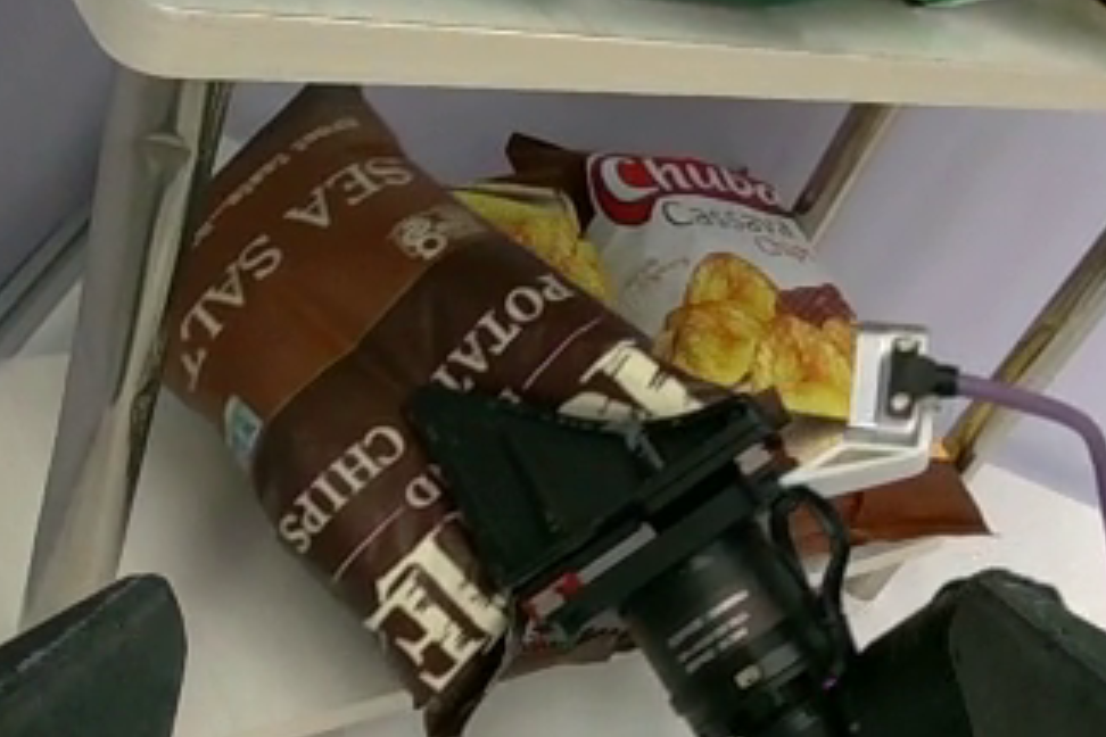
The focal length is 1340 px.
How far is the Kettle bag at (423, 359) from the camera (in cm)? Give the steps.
Physical span ≈ 12.9 cm
Opposite edges: (277, 530), (519, 248)
Span in pixels = sqrt((519 - 277)^2 + (530 - 248)^2) = 372 px
Distance = focal length * physical span / span in pixels = 1340 * 12.9 / 372 = 46.5 cm
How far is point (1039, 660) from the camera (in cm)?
13.0
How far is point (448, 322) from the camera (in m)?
0.457
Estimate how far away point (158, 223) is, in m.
0.299
